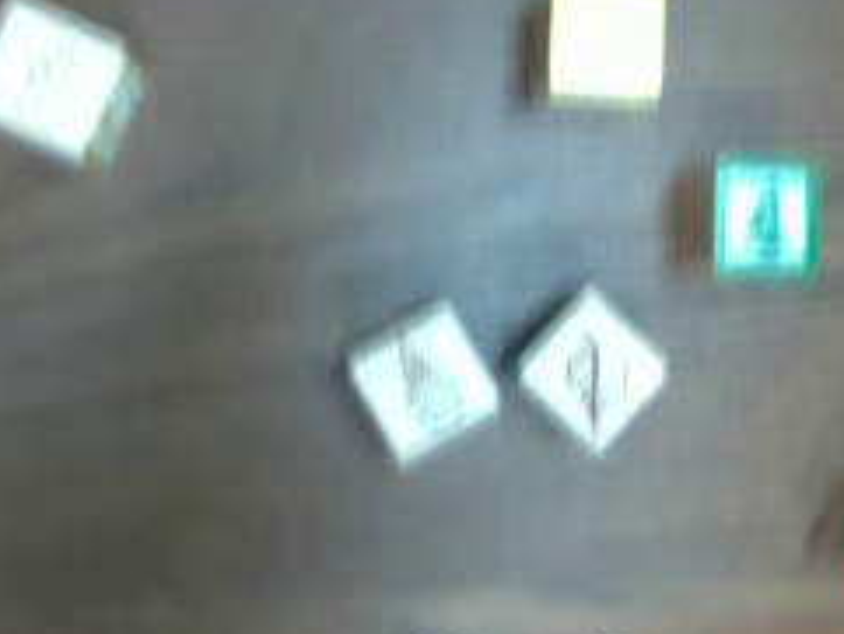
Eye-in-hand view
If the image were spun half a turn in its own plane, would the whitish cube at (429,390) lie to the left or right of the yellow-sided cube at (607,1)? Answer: right
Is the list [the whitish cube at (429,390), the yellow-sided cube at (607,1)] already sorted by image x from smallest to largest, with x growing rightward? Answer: yes
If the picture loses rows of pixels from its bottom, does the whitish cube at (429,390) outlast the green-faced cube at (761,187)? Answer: no
